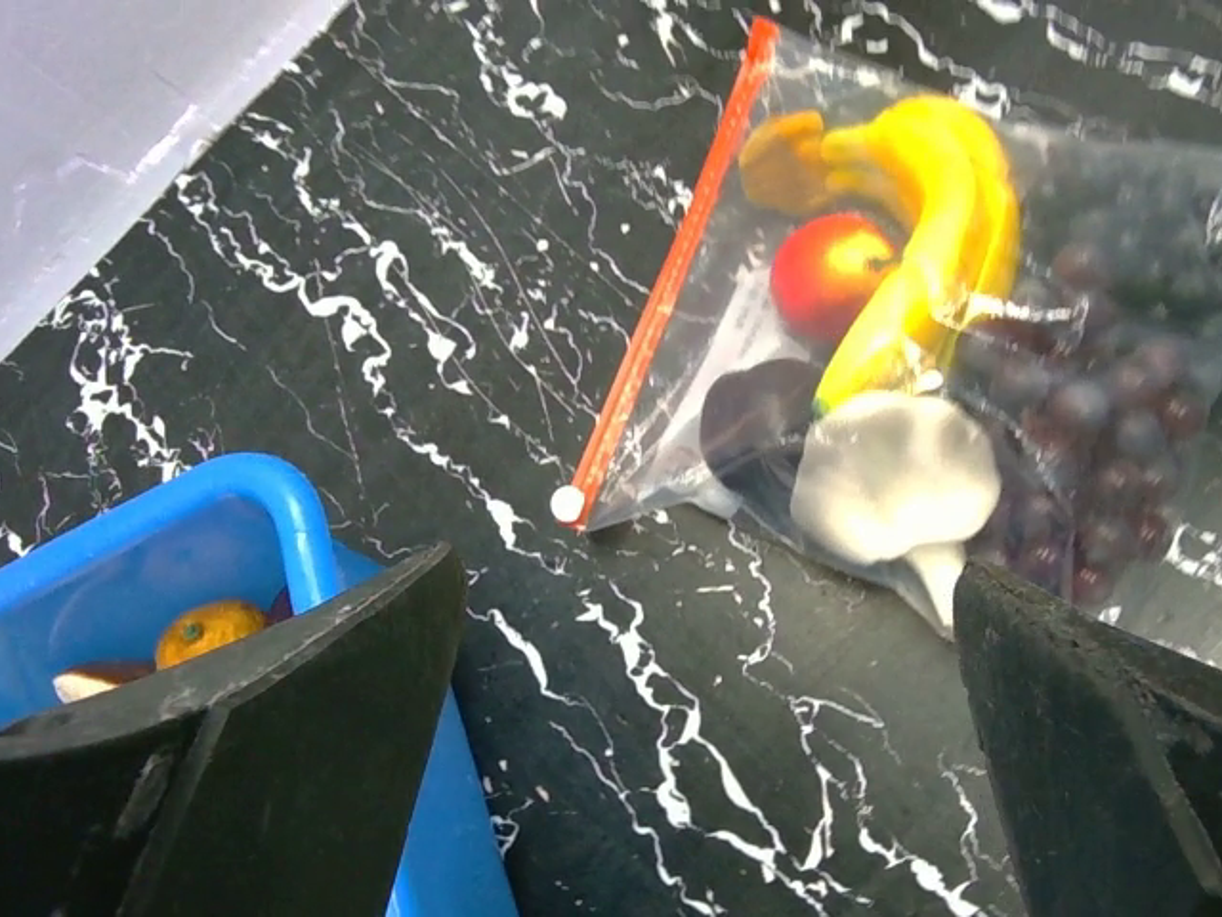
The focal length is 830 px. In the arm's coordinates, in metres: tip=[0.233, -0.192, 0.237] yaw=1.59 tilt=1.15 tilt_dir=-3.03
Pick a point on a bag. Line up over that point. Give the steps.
Bag: at (940, 335)
Spot straight below the gripper: (826, 640)
Error right in the image ≈ 0.054 m
Error up in the image ≈ 0.112 m
Image right, in the arm's axes = (cos(yaw), sin(yaw)) = (cos(1.59), sin(1.59)) = (-0.019, 1.000)
Image up, in the arm's axes = (-sin(yaw), cos(yaw)) = (-1.000, -0.019)
Move = error right · image right + error up · image up = 0.054 · (-0.019, 1.000) + 0.112 · (-1.000, -0.019) = (-0.113, 0.052) m
Target = tip + move = (0.233, -0.192) + (-0.113, 0.052) = (0.120, -0.140) m
Length of the move = √((-0.113)² + 0.052²) = 0.124 m
Lined up to begin with (within 0.02 m)? 0.124 ≥ 0.02, so no
